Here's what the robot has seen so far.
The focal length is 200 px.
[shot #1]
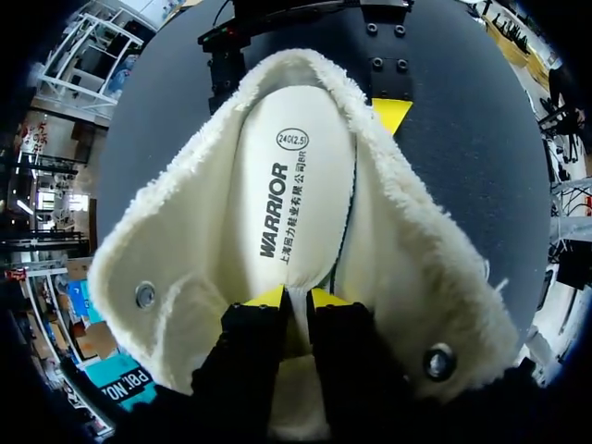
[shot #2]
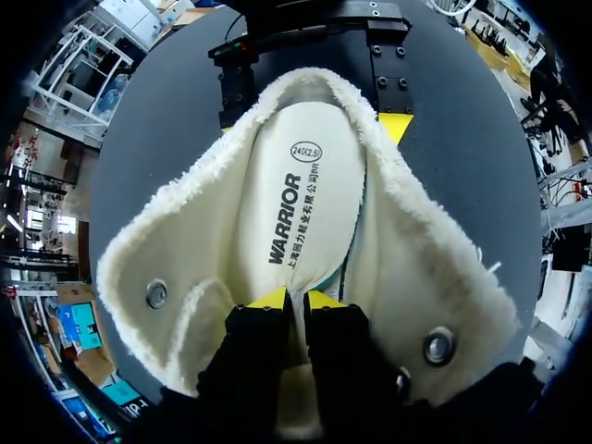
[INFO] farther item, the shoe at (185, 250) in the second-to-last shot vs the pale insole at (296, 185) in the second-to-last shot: The pale insole.
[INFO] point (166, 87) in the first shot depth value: 17 centimetres.
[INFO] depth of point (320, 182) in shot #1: 9 centimetres.
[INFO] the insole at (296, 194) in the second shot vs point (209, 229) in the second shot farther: The insole at (296, 194) in the second shot.
